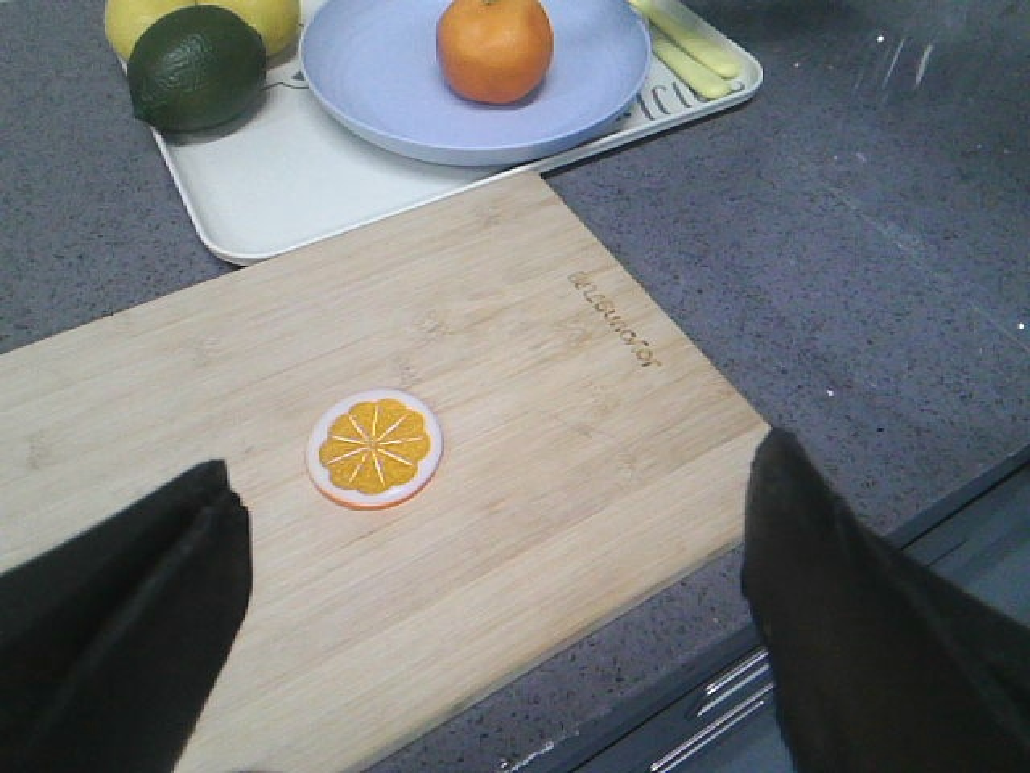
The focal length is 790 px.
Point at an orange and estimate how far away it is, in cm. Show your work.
Pixel: (494, 44)
Edges: (438, 52), (551, 52)
Size in the image = 551 − 438 = 113 px
Actual size ≈ 7.0 cm
Depth = focal length × actual size / size in the image = 790 × 7.0 / 113 = 48.9 cm
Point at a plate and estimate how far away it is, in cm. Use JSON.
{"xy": [370, 65], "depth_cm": 55.0}
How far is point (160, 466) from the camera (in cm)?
33.1
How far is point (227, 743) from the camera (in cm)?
26.7
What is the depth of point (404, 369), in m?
0.37
